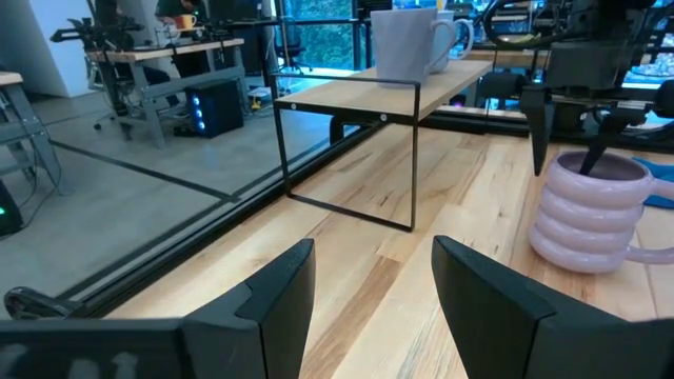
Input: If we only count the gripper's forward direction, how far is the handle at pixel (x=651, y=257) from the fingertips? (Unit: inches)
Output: That'd be 7.5 inches.
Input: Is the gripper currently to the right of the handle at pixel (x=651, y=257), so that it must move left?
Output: no
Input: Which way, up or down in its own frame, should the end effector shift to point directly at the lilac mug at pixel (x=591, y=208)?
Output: The gripper should go down.
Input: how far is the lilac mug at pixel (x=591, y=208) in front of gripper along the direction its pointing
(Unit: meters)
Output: It's 0.190 meters.
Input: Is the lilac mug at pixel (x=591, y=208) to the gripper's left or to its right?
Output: The answer is right.
